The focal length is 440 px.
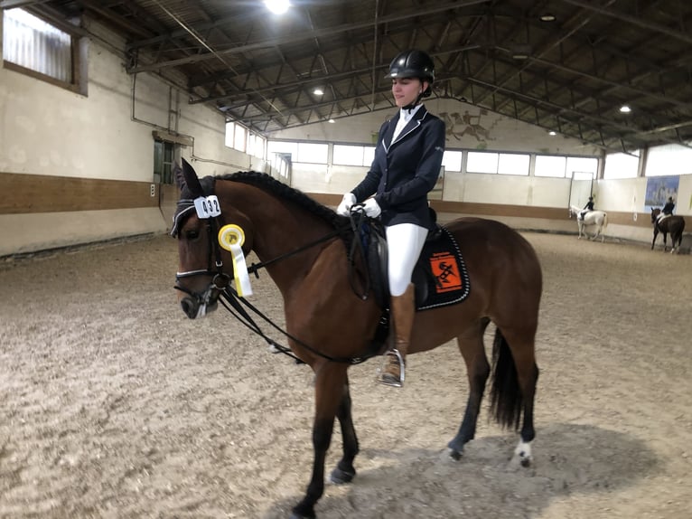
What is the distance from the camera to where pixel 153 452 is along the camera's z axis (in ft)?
8.46

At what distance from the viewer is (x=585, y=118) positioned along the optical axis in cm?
2102

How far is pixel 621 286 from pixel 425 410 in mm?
7374

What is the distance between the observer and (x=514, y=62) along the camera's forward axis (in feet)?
55.4

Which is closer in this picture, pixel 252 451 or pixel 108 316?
pixel 252 451

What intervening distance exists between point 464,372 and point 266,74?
48.2 feet

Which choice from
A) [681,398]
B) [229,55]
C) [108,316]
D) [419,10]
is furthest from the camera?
[229,55]

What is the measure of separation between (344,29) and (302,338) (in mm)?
10173

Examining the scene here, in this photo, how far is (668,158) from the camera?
1920 cm

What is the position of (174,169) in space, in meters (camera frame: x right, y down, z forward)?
(-0.79, -0.42, 2.06)

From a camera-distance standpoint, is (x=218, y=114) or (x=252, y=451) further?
(x=218, y=114)

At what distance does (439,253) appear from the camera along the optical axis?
2.48 m

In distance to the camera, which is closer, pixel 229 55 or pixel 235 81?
pixel 229 55

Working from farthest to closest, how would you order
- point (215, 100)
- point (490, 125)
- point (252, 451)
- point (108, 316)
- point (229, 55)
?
point (490, 125) > point (215, 100) > point (229, 55) > point (108, 316) > point (252, 451)

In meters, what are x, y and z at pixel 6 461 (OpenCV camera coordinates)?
(-1.83, 1.09, 2.40)

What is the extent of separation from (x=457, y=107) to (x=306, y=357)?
952 inches

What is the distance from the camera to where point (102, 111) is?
10.3 meters

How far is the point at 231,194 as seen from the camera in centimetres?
204

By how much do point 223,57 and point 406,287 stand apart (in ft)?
41.2

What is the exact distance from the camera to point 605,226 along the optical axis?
68.1 feet

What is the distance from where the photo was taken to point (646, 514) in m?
2.21

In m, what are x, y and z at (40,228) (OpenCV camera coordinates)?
(-5.70, -0.58, 8.27)

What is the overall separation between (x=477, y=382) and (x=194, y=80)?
14.8 m
